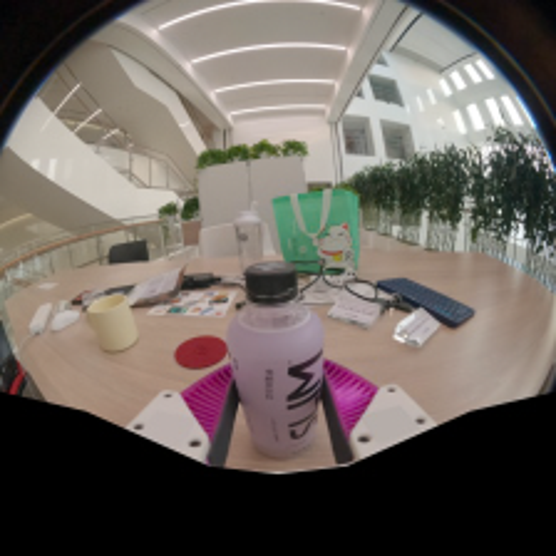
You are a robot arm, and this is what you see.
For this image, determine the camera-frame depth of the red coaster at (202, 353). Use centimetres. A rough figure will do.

31

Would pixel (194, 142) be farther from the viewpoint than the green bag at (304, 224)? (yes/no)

yes

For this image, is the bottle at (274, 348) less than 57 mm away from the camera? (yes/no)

no

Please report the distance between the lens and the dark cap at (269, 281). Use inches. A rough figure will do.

4

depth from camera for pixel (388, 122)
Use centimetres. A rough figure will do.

457

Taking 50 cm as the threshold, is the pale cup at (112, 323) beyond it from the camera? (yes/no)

no

